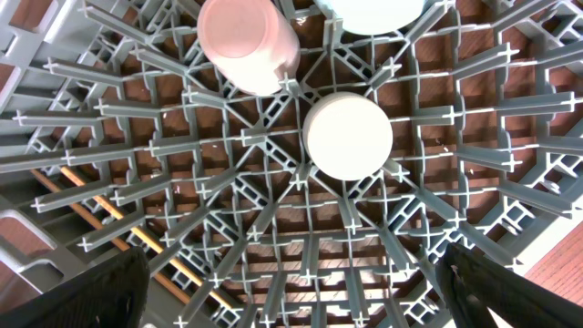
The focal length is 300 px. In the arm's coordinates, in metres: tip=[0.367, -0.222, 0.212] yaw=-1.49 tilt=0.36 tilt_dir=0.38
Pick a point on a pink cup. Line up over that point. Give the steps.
Pink cup: pixel (250, 44)
Spot straight below the gripper: (312, 180)
Error right in the image ~ -0.038 m
Error up in the image ~ 0.103 m
Image right, in the arm's axes = (cos(yaw), sin(yaw)) = (cos(-1.49), sin(-1.49)) = (0.081, -0.997)
Image up, in the arm's axes = (-sin(yaw), cos(yaw)) = (0.997, 0.081)
Move = error right * image right + error up * image up = -0.038 * (0.081, -0.997) + 0.103 * (0.997, 0.081) = (0.100, 0.046) m
Goal = tip + move = (0.367, -0.222) + (0.100, 0.046) = (0.467, -0.176) m
Distance to move = sqrt(0.100**2 + 0.046**2) = 0.110 m
Lined up before the move (within 0.02 m)? 0.110 >= 0.02, so no
